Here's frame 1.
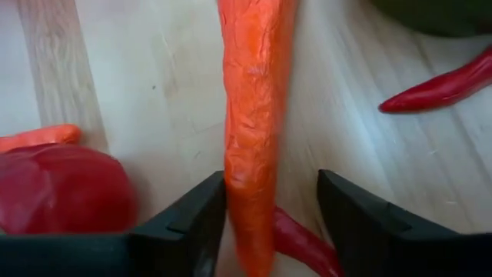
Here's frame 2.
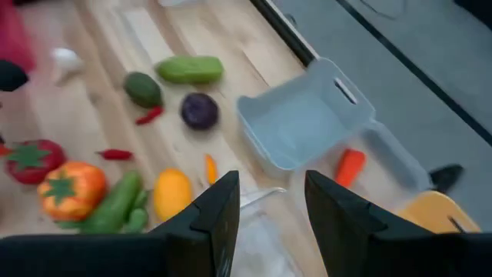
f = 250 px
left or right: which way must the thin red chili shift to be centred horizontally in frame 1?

Left.

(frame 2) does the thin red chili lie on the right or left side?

Left.

